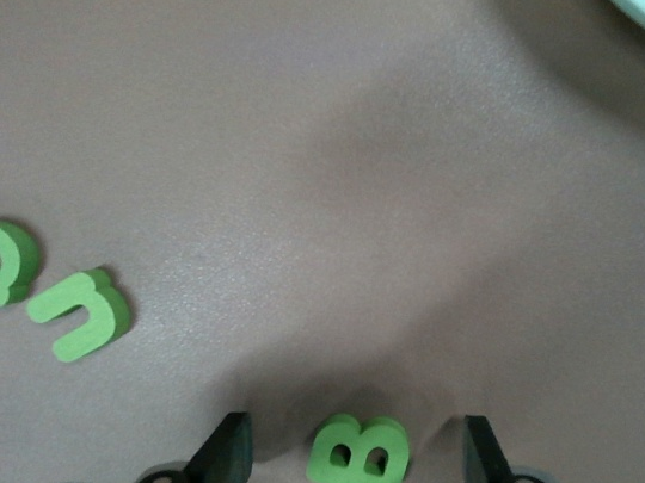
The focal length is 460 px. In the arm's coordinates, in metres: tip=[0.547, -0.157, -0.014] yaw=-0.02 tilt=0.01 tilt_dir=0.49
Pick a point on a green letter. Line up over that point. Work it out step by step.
Green letter: pixel (341, 465)
Going straight down, the gripper lands at: (356, 445)
Gap right in the image ≈ -0.004 m
Gap up in the image ≈ 0.002 m
Image right, in the arm's axes = (cos(yaw), sin(yaw)) = (cos(-0.02), sin(-0.02)) = (1.000, -0.020)
Image up, in the arm's axes = (-sin(yaw), cos(yaw)) = (0.020, 1.000)
Move = gap right × image right + gap up × image up = -0.004 × (1.000, -0.020) + 0.002 × (0.020, 1.000) = (-0.004, 0.002) m
New position = tip + move = (0.547, -0.157) + (-0.004, 0.002) = (0.543, -0.155) m
Length of the move = √((-0.004)² + 0.002²) = 0.004 m
Lined up already (within 0.02 m)? 0.004 < 0.02, so yes
